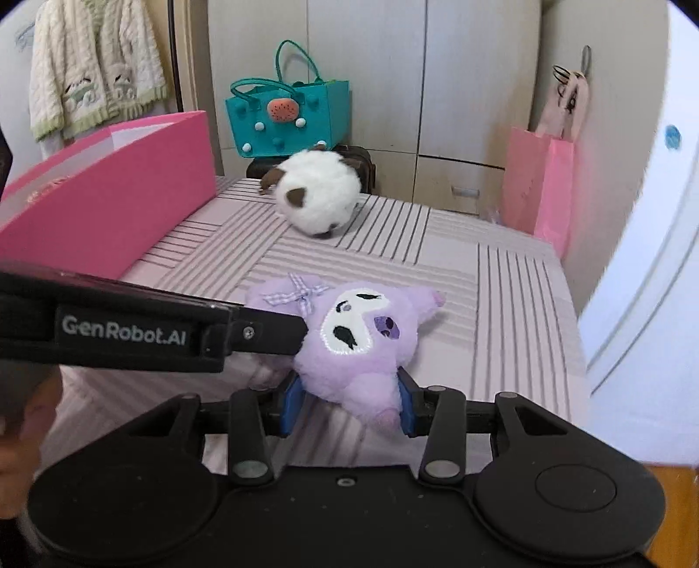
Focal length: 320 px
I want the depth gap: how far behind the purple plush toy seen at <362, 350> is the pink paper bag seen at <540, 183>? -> The pink paper bag seen at <540, 183> is 39.9 cm farther back.
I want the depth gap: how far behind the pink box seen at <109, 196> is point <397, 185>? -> Point <397, 185> is 83.3 cm farther back.
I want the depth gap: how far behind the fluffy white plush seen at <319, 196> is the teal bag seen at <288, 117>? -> The teal bag seen at <288, 117> is 48.1 cm farther back.
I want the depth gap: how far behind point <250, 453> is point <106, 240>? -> Point <106, 240> is 16.3 cm farther back.
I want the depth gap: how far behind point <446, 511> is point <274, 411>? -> Point <274, 411> is 5.1 cm farther back.
